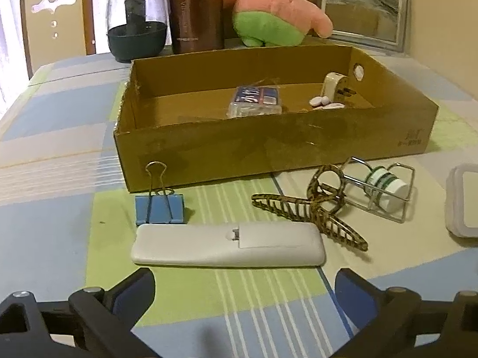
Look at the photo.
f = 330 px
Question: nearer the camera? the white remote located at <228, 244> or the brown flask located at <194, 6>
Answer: the white remote

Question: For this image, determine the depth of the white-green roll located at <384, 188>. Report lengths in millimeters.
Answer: ~268 millimeters

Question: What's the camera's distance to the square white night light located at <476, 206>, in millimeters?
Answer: ~234 millimeters

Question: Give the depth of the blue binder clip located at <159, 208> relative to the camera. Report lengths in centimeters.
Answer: ~26.6 centimeters

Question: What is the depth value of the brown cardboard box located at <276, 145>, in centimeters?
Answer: ~29.9 centimeters

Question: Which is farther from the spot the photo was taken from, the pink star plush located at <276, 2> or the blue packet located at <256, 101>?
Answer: the pink star plush

